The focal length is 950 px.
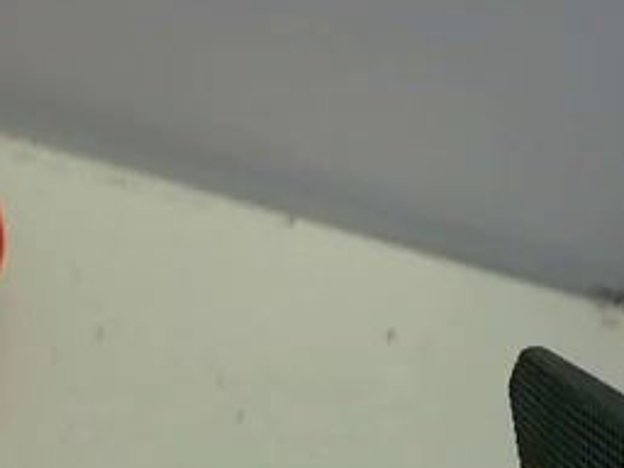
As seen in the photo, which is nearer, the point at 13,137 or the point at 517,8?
the point at 13,137

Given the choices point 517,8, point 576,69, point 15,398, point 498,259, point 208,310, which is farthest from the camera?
point 498,259

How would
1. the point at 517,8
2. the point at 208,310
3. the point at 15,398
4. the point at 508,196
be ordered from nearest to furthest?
the point at 15,398 < the point at 208,310 < the point at 517,8 < the point at 508,196

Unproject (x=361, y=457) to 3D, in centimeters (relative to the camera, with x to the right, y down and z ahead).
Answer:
(3.5, 15.7, 66.9)

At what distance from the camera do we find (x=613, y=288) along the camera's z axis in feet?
3.513

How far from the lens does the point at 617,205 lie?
37.43 inches

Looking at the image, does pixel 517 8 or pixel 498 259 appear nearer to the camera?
pixel 517 8

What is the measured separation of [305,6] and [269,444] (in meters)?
0.308

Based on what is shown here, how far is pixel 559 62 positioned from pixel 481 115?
7.6 cm

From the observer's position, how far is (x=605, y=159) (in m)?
0.891

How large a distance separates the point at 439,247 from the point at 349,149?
18.2 centimetres

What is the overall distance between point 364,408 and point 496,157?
27.8cm

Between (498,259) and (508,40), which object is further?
(498,259)

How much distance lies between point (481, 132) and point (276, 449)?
34.8cm

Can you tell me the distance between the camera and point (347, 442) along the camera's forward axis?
671mm

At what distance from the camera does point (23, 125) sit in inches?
27.95

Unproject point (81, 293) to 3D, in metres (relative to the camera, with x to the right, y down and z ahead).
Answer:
(-0.152, 0.039, 0.619)

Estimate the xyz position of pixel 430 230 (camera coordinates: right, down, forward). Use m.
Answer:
(0.112, -0.003, 0.918)

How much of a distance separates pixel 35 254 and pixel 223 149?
0.209 meters

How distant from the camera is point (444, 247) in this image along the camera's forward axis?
0.941 meters

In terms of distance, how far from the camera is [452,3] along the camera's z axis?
71.1 centimetres

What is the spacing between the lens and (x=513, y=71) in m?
0.777

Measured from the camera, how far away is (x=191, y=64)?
0.701m
